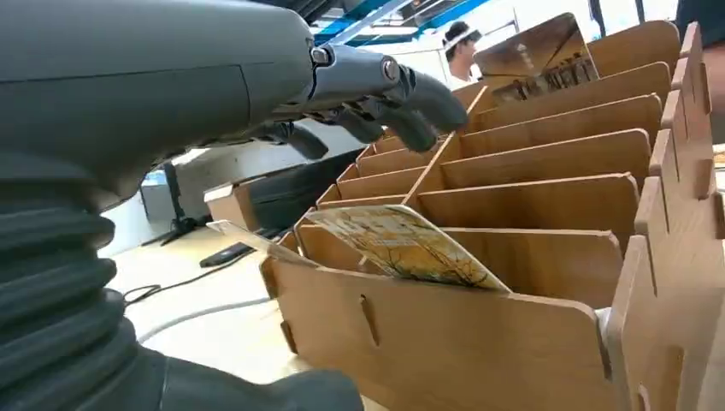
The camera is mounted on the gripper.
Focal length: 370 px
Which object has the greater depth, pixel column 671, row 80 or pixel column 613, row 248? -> pixel column 671, row 80
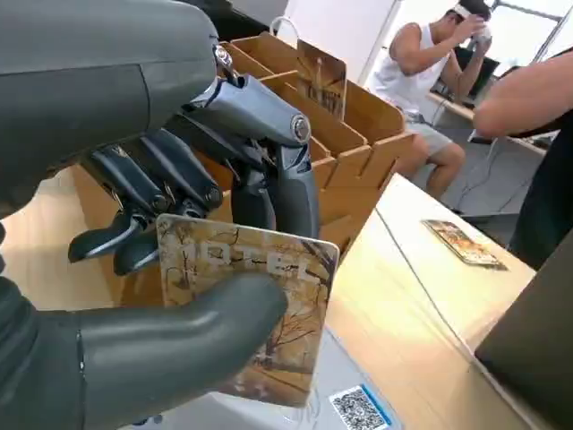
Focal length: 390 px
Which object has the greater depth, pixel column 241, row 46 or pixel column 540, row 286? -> pixel column 241, row 46
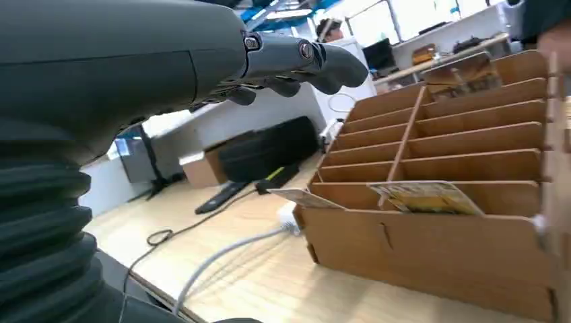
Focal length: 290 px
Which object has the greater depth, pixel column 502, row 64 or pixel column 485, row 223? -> pixel column 502, row 64
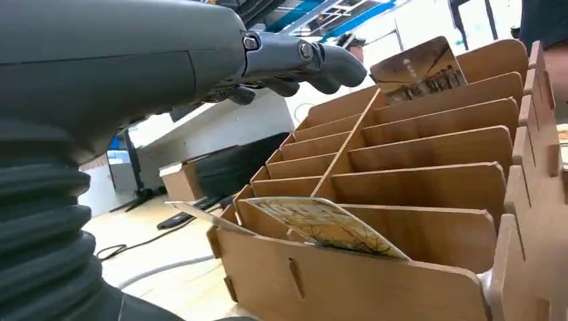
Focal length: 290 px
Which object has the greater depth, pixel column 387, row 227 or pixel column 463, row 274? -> pixel column 387, row 227
